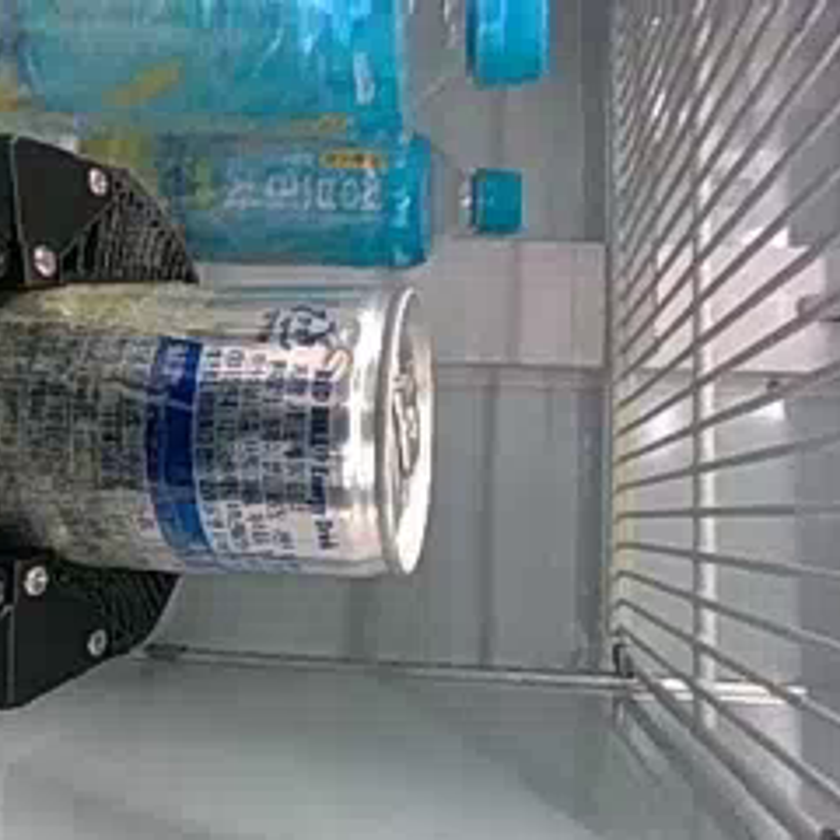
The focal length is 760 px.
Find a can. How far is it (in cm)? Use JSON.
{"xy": [169, 428], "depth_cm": 12.3}
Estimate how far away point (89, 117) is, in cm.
23.7
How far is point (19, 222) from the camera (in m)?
0.127
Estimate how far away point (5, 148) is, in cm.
12.3
